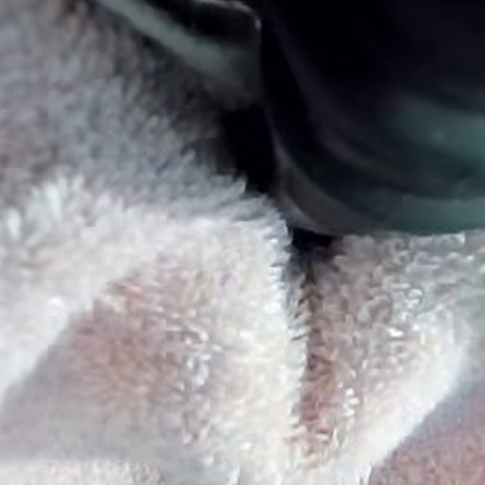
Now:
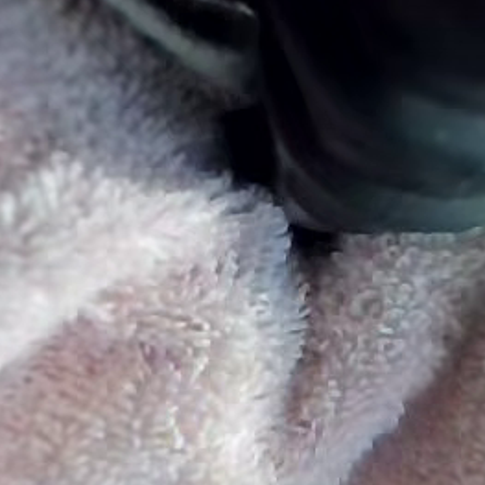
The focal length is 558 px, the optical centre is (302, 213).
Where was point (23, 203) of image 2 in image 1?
[28, 218]
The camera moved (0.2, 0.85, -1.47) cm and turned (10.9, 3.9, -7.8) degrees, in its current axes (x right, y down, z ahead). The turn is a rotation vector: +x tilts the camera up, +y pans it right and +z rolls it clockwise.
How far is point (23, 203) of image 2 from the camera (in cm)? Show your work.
Match in image 1: (28, 218)
Lens distortion: small
Without the rotation = (28, 218) rotated by (-10.9, -3.9, 7.8) degrees = (-31, 285)
Parallax in y = 285 − 203 = 82 px
Pixels from centre = 285 − 213 = 72 px
Depth = (focal length × move down − pixels from centre × move ahead) ÷ parallax = (558 × 0.85 − 72 × (-1.47)) ÷ 82 = (474.3 − (-105.84)) ÷ 82 = 580.14 ÷ 82 = 7.1 cm
